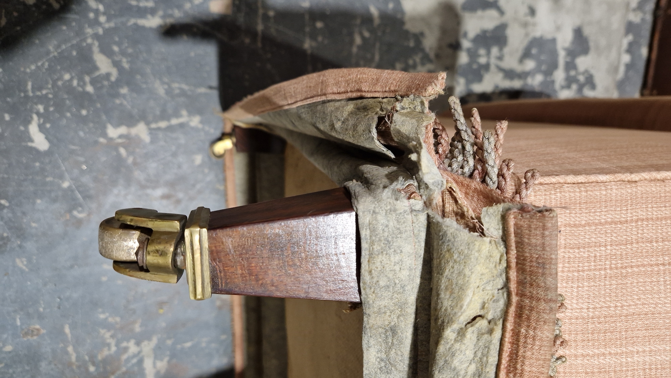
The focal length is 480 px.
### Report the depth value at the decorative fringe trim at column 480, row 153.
21.1 centimetres

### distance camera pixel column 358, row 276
21.6 centimetres

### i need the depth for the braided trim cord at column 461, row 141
21.8 centimetres

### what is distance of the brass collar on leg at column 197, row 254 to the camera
21.1 centimetres

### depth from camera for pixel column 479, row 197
20.5 centimetres

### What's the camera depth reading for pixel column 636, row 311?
23.5 centimetres

